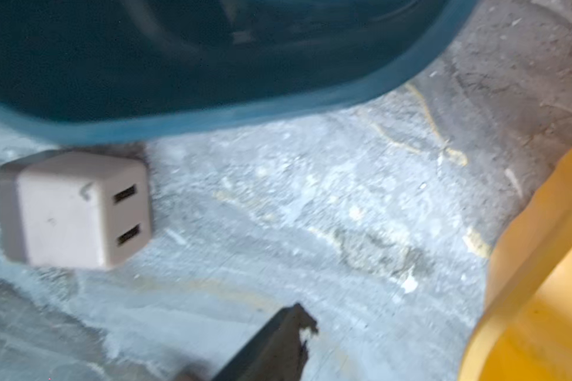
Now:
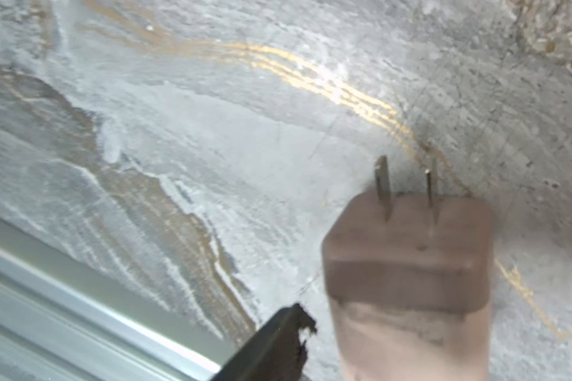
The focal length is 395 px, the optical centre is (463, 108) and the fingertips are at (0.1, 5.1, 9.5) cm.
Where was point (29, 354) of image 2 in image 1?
out of view
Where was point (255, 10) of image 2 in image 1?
[199, 261]
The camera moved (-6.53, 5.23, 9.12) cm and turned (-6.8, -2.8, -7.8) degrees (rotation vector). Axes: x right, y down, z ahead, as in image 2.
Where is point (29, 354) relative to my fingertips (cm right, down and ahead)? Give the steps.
Same point in image 1: out of view, so can't triangulate
Estimated depth ≈ 16.3 cm
Right of the camera ≈ -18.0 cm
Down from the camera ≈ 9.6 cm
Offset = (right, down, depth) - fingertips = (-18.0, 9.6, 16.3) - (0.1, 5.1, 9.5) = (-18.1, 4.5, 6.8) cm
Between the fingers? no
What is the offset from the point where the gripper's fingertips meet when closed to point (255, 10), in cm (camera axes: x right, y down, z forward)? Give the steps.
Same point in image 1: (199, 261)
Lens distortion: small, but non-square pixels can throw off triangulation
Estimated depth ≈ 10.6 cm
Right of the camera ≈ -5.6 cm
Down from the camera ≈ -2.4 cm
Offset = (right, down, depth) - fingertips = (-5.6, -2.4, 10.6) - (0.1, 5.1, 9.5) = (-5.7, -7.5, 1.1) cm
Between the fingers? no
